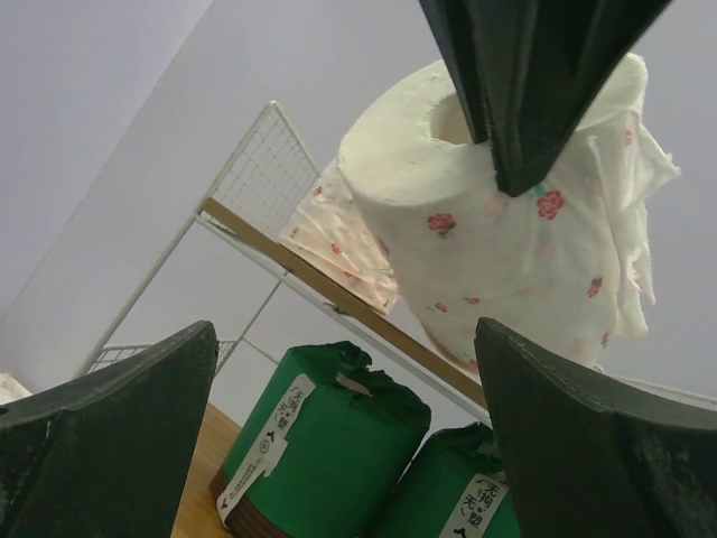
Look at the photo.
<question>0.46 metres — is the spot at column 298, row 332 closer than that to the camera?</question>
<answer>nope</answer>
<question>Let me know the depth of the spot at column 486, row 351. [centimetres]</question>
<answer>13.2 centimetres</answer>
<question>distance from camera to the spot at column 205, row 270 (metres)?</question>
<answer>0.685 metres</answer>
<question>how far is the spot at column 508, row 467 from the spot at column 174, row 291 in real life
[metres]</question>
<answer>0.661 metres</answer>
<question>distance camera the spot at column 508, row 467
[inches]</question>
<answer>4.5 inches</answer>
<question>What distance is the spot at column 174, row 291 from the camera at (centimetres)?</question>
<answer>68.6 centimetres</answer>
